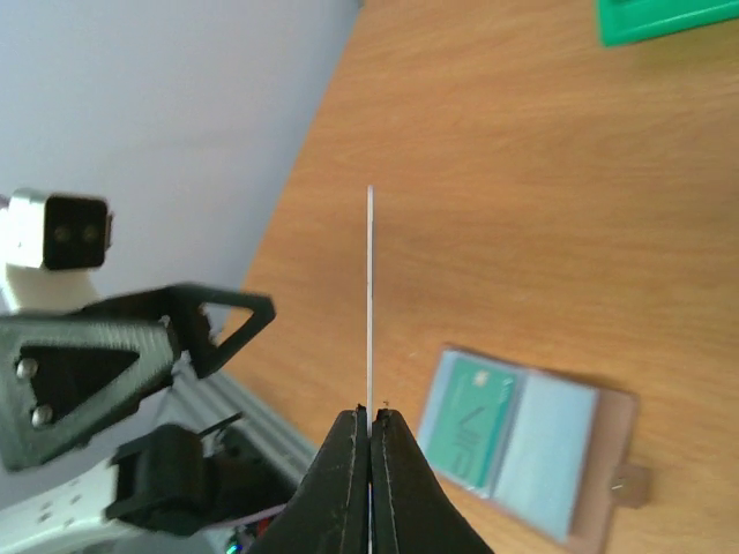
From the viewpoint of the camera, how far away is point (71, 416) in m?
0.19

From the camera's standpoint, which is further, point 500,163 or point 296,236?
point 296,236

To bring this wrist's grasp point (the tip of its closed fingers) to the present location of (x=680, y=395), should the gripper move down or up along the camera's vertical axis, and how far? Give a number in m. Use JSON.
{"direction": "down", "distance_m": 0.039}

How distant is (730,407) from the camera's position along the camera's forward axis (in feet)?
0.83

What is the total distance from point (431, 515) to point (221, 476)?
45.1cm

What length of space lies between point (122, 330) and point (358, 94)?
55.9 centimetres

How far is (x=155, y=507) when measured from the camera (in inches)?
14.90

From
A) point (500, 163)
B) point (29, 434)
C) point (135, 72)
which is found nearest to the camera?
point (29, 434)

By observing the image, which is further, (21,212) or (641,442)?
(641,442)

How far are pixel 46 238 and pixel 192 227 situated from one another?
49.7cm

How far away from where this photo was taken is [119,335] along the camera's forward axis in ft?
0.63

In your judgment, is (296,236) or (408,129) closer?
(408,129)

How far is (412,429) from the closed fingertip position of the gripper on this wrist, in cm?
31.9

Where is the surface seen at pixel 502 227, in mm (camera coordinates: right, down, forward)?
(121, -41, 403)

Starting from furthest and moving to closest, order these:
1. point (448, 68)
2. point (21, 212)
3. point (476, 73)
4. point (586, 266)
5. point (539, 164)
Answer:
point (448, 68), point (476, 73), point (539, 164), point (586, 266), point (21, 212)

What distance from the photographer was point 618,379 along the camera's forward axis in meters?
0.30

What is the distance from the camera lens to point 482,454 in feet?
1.08

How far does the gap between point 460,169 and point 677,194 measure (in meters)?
0.20

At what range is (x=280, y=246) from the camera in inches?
26.11

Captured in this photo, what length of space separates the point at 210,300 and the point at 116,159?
459 millimetres

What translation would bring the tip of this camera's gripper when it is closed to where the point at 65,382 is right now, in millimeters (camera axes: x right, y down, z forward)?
(-134, 14, 104)

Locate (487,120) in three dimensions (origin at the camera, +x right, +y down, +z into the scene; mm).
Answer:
(124, -157, 463)

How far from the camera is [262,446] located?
20.73 inches

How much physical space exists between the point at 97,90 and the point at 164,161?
0.395 feet

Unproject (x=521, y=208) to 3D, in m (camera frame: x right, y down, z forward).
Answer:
(0.136, -0.057, 0.396)

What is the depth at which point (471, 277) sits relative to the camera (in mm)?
407

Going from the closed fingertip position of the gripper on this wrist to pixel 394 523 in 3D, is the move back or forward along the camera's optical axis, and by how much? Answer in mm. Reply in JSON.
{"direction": "back", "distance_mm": 40}
